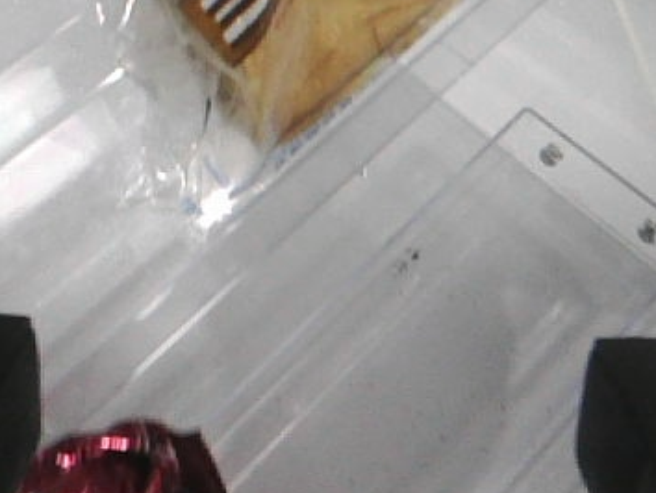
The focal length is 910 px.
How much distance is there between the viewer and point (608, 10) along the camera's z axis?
1.301 feet

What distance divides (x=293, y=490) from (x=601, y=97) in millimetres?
201

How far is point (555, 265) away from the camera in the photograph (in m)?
0.348

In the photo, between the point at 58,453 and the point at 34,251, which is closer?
the point at 58,453

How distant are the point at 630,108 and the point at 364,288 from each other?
0.448ft

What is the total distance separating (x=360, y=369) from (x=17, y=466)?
0.240 m

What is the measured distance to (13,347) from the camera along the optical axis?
3.94 inches

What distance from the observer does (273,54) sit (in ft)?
0.668

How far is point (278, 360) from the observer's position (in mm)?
335

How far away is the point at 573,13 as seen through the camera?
0.396 metres

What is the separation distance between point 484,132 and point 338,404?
0.128 meters

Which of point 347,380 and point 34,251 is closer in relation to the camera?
point 347,380

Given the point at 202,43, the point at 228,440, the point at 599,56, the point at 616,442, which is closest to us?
the point at 616,442

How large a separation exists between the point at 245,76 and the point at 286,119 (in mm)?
33

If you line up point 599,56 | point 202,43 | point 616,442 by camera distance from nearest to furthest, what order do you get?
point 616,442
point 202,43
point 599,56

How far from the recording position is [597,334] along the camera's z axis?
33.7 centimetres

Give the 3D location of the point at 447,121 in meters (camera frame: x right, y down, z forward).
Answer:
(0.050, -0.052, 0.375)

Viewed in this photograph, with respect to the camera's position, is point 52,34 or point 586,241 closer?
point 586,241

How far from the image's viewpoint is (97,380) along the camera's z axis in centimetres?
33.3

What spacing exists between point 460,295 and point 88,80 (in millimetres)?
183

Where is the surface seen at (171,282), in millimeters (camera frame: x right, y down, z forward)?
(-60, 14, 349)

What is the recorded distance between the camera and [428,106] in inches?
14.91

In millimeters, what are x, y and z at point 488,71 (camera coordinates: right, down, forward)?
(69, -75, 385)
